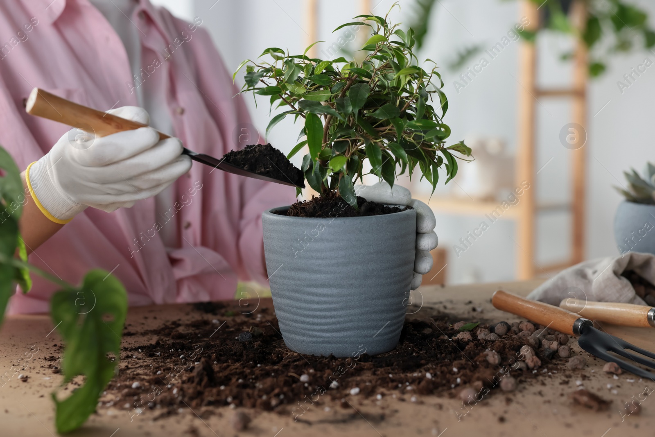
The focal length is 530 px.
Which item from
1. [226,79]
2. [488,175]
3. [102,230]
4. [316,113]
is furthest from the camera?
[488,175]

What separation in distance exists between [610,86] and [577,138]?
0.96 feet

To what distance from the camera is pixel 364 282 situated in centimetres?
69

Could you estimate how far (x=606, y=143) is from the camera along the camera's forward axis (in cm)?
267

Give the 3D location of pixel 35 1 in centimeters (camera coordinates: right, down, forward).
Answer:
(-61, -45, 111)

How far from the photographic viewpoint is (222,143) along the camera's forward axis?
4.23ft

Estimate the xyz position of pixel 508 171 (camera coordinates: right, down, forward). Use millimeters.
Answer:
(875, -225, 2568)

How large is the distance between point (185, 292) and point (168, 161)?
50cm

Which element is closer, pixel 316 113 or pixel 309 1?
pixel 316 113

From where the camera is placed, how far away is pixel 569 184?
9.03 feet

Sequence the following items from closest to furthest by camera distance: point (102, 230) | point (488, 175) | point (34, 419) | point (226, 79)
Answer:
1. point (34, 419)
2. point (102, 230)
3. point (226, 79)
4. point (488, 175)

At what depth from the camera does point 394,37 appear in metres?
2.36

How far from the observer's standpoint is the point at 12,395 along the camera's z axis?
61 cm

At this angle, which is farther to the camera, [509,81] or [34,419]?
[509,81]

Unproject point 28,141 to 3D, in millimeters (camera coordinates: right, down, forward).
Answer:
(-570, -148, 1015)

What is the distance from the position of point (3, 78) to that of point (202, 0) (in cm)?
247

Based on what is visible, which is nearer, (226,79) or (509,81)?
(226,79)

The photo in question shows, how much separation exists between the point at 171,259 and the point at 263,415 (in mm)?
703

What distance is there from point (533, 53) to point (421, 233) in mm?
1890

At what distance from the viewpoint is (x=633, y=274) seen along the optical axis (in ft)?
3.23

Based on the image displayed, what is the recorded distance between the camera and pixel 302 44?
3.21m

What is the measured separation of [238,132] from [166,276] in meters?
0.38

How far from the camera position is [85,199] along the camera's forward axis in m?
0.81
